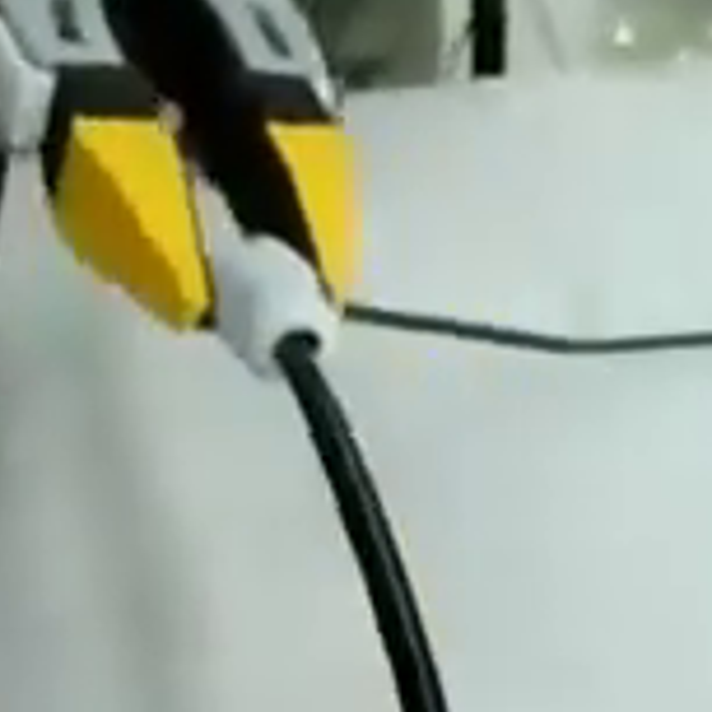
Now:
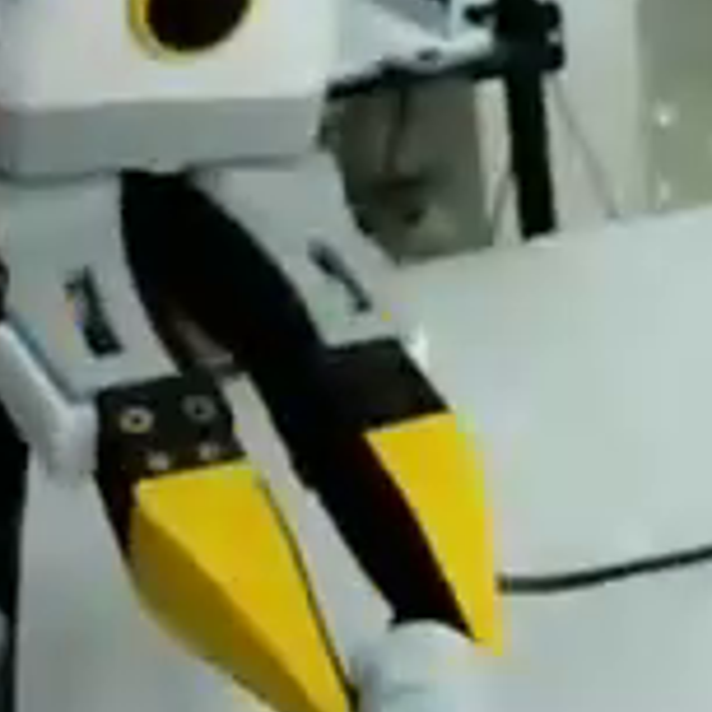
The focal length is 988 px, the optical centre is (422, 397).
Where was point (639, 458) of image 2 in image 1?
[565, 255]
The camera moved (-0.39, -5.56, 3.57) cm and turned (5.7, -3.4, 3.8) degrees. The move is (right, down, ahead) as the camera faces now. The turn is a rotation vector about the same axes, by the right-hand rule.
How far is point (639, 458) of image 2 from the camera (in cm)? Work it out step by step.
In image 1: (565, 255)
Lens distortion: small
Corrected for the turn = (565, 255) rotated by (-5.7, 3.4, -3.8) degrees = (617, 342)
Disparity in y = 342 - 458 = -116 px
Pixels from centre = 342 - 397 = -55 px
Depth = (focal length * move down - pixels from centre * move ahead) / disparity = (988 * (-5.56) - (-55) * 3.57) / (-116) = (-5493.28 - (-196.35)) / (-116) = -5296.93 / (-116) = 45.7 cm
